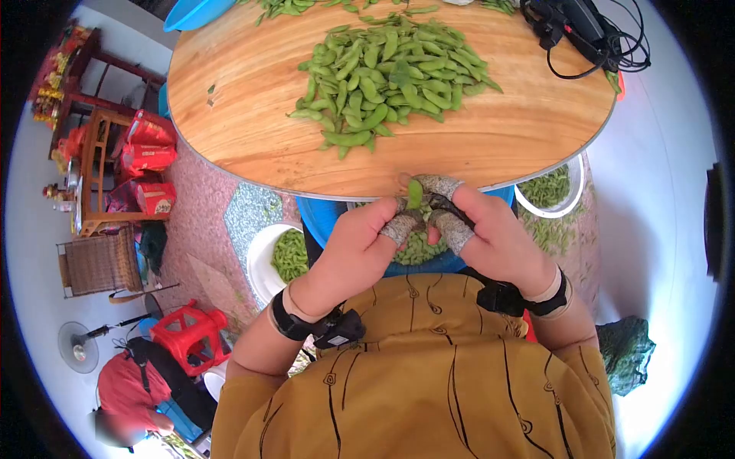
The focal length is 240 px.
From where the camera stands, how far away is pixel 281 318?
219mm

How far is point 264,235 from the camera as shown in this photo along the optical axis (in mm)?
770

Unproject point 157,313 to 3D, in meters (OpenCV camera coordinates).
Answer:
(-1.918, 0.838, 1.426)

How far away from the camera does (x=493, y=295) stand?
231 millimetres

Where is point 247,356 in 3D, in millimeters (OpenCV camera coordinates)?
(-147, 167, 234)

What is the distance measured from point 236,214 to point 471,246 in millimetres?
1261

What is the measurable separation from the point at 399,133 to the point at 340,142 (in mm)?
70

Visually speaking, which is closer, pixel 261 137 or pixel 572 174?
pixel 261 137

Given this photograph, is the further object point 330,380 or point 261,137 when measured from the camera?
point 261,137

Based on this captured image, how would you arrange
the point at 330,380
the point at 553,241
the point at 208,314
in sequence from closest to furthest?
the point at 330,380, the point at 553,241, the point at 208,314

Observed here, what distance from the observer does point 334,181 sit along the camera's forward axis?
280 millimetres

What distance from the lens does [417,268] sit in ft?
1.395

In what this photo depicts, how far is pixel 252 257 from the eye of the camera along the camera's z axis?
749 millimetres

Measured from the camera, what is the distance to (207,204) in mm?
1207

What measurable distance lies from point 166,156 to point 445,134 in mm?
1764

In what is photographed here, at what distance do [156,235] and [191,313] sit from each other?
67.9 cm

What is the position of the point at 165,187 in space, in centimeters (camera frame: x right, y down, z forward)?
(-140.4, -25.4, 120.6)

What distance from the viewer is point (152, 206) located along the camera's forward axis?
109.5 cm

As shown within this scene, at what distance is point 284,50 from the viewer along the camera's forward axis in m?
0.291

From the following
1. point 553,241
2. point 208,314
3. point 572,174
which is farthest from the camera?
point 208,314

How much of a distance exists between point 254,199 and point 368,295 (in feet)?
3.315

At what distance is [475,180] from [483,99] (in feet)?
0.360
